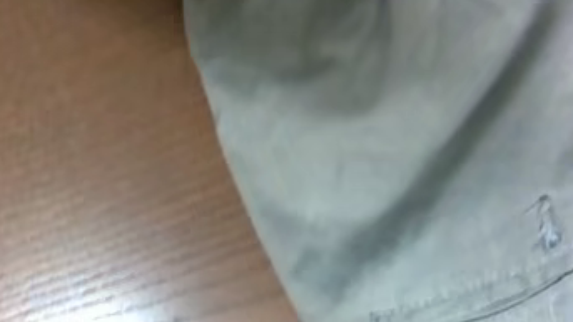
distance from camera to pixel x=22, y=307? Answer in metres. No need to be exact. 0.21 m
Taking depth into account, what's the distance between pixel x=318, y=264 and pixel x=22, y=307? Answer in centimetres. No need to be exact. 13 cm
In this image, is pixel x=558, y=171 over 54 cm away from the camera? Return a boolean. false
